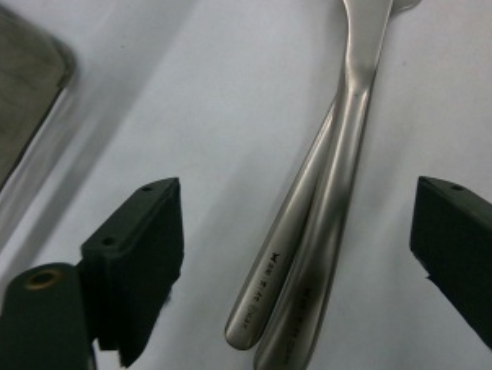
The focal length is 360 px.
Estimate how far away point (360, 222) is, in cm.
12.5
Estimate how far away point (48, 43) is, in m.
0.118
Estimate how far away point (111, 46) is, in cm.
13.2
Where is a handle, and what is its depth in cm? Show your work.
Position in the image: (259, 292)
Edge pixels: (236, 348), (333, 115)
Apparent size = √((333 - 236)² + (348 - 115)²) = 252 px
Physical size ≈ 9.0 cm
Depth = focal length × physical size / apparent size = 360 × 9.0 / 252 = 12.9 cm
